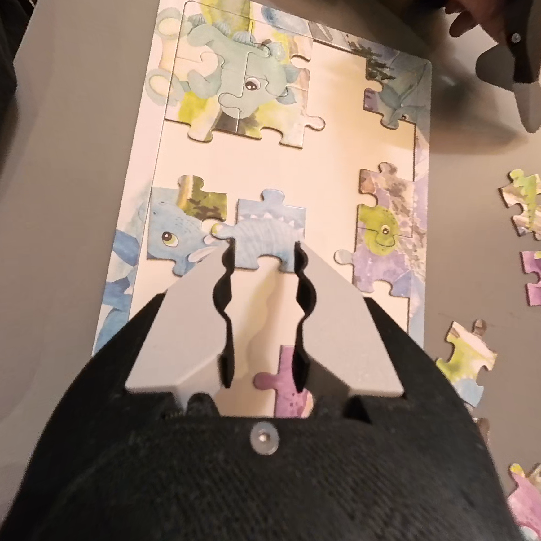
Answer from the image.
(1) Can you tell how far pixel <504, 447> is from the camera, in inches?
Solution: 7.7in.
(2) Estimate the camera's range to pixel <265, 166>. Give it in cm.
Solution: 17.3cm.
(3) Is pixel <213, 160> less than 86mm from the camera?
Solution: No.
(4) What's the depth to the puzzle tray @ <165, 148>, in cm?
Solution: 15.8cm.
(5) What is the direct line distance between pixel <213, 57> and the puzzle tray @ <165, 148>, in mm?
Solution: 76mm.
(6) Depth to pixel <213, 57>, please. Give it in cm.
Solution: 17.0cm.
